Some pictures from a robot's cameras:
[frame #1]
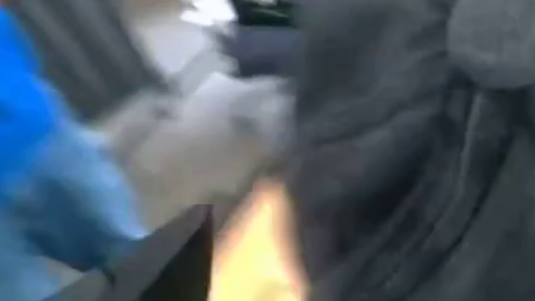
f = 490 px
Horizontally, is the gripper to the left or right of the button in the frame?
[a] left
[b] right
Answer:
[a]
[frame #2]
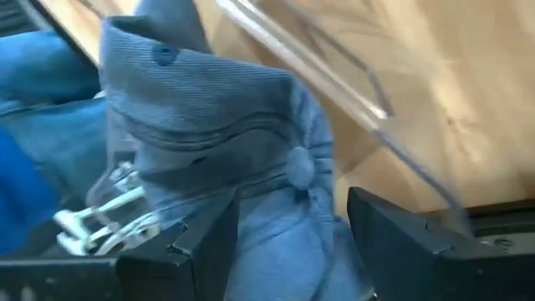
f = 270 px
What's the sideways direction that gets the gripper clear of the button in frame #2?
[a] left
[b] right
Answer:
[b]
